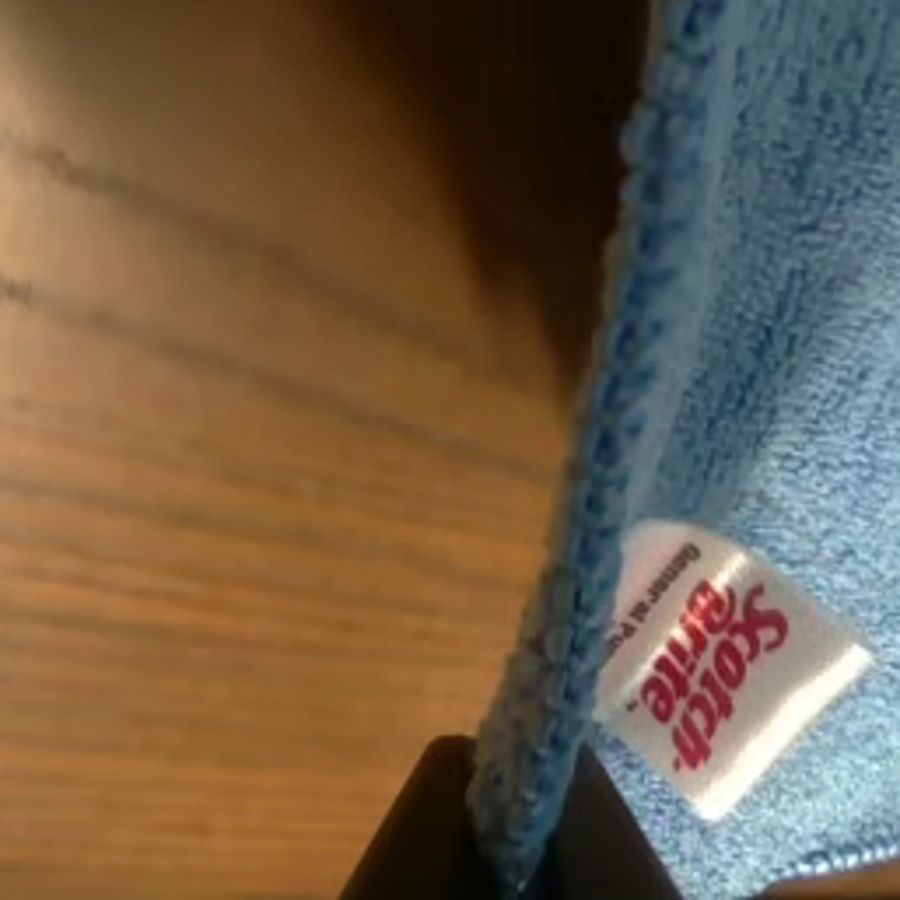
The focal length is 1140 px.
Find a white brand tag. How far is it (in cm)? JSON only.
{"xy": [733, 656], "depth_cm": 12.1}
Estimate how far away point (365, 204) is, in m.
0.100
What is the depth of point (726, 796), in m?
0.131
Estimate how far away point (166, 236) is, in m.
0.097
